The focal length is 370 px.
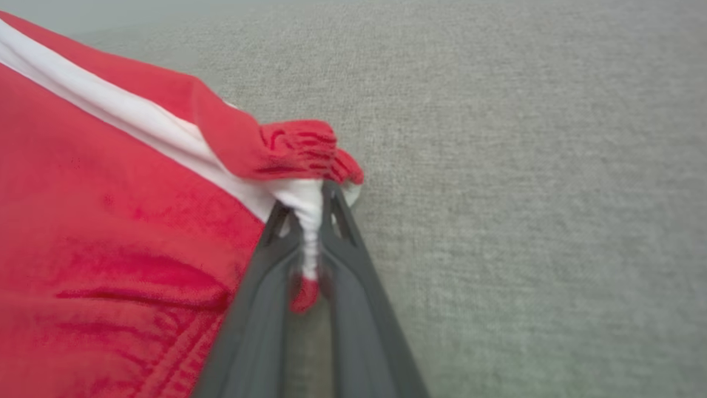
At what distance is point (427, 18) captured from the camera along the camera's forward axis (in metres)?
0.206

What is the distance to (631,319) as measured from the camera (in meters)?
0.093

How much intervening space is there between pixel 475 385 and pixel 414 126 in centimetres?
8.8

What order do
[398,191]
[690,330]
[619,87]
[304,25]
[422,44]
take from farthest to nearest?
[304,25]
[422,44]
[619,87]
[398,191]
[690,330]

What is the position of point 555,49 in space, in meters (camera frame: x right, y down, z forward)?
(0.090, -0.067, 0.167)

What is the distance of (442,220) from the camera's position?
114 mm

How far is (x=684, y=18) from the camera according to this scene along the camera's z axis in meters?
0.176

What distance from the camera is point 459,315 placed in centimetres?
9.7

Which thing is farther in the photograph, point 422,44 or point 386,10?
point 386,10

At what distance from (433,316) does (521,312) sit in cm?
2.1

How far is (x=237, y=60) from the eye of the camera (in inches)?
7.68

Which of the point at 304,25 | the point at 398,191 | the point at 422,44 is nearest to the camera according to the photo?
the point at 398,191

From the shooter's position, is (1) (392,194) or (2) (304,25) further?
(2) (304,25)

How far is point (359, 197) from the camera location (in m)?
0.122

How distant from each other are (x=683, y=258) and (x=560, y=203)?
0.101 ft

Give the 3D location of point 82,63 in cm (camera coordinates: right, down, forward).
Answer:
(-13.2, -6.6, 15.8)

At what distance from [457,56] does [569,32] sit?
0.056 m

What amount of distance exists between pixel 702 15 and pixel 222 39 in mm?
257

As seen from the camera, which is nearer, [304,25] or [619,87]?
[619,87]

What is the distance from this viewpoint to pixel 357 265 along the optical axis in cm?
7.3

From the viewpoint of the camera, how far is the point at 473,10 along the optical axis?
0.206 meters

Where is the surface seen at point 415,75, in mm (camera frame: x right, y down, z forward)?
(28, -56, 164)

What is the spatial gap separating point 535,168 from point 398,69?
7.8 cm
